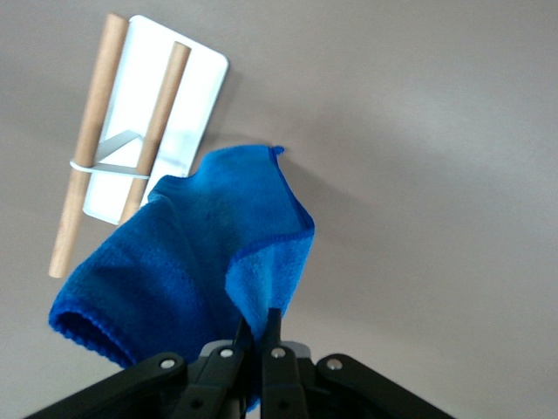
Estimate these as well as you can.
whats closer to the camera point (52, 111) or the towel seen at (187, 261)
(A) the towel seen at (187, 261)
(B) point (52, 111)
A
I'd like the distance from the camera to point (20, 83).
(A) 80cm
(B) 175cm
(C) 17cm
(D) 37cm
D
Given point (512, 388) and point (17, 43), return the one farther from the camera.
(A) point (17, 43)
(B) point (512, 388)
B
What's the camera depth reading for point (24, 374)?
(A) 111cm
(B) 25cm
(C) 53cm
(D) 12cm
C
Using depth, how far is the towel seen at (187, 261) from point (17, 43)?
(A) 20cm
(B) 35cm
B
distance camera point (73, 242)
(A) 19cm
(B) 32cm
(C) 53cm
B
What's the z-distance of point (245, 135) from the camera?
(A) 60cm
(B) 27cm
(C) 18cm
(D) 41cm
D
